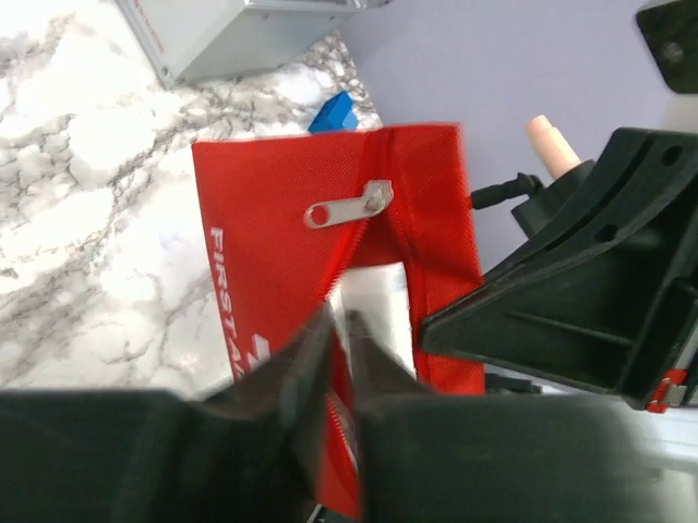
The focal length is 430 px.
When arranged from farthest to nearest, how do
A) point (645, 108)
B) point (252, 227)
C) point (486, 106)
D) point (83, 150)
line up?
point (486, 106), point (645, 108), point (83, 150), point (252, 227)

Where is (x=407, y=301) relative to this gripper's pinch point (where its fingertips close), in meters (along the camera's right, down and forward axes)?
(0.027, -0.006, 0.013)

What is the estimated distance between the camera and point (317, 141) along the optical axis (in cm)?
14.2

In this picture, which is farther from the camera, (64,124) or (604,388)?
(64,124)

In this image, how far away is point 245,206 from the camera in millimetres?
153

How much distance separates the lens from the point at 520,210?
1.590 feet

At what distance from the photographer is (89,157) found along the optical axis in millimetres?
301

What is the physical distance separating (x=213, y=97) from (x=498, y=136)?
0.398 metres

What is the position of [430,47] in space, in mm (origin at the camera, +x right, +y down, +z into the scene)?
(108, -304, 588)

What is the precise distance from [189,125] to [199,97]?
0.033 metres

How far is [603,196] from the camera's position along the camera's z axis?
166 mm

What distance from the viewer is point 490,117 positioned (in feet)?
1.957

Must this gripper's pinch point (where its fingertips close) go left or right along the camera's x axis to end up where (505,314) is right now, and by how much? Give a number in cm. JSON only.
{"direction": "right", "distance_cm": 6.7}

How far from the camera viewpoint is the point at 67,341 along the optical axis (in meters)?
0.267

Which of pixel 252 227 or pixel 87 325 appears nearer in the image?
pixel 252 227

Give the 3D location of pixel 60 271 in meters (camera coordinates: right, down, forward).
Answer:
(-0.188, 0.003, 0.272)

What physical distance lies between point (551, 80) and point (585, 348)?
0.484m

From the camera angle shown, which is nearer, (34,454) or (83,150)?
(34,454)

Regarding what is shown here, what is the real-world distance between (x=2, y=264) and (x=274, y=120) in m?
0.282

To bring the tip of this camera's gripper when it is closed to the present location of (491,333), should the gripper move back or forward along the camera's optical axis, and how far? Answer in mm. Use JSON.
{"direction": "forward", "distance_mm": 23}

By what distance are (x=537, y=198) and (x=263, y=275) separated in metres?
0.408

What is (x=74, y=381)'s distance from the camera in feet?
0.871

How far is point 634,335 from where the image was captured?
0.526ft

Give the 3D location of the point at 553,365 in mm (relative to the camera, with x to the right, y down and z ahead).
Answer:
(83, 41, 175)

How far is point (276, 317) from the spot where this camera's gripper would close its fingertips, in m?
0.021

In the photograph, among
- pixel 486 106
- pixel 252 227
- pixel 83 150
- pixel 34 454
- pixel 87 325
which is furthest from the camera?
pixel 486 106

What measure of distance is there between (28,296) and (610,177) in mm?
316
